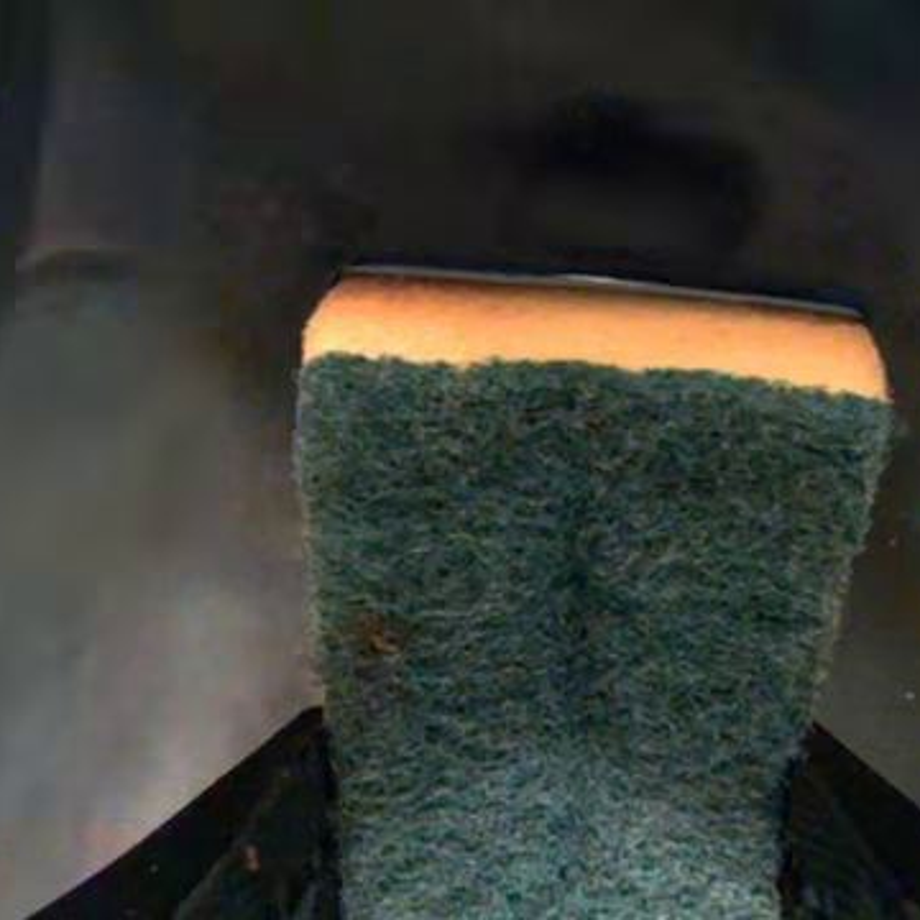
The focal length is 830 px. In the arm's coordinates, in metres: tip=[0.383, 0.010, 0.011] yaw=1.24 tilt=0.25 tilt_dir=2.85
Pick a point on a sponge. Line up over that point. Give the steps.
Sponge: at (586, 563)
Spot straight below the gripper: (545, 755)
Offset right in the picture ≈ 0.004 m
Offset up in the picture ≈ 0.028 m
Picture right, in the arm's axes = (cos(yaw), sin(yaw)) = (cos(1.24), sin(1.24)) = (0.325, 0.946)
Picture up, in the arm's axes = (-sin(yaw), cos(yaw)) = (-0.946, 0.325)
Move = offset right · picture right + offset up · picture up = 0.004 · (0.325, 0.946) + 0.028 · (-0.946, 0.325) = (-0.025, 0.013) m
Target = tip + move = (0.383, 0.010) + (-0.025, 0.013) = (0.358, 0.023) m
Distance to move = √((-0.025)² + 0.013²) = 0.028 m
Already lined up (within 0.02 m)? 0.028 ≥ 0.02, so no
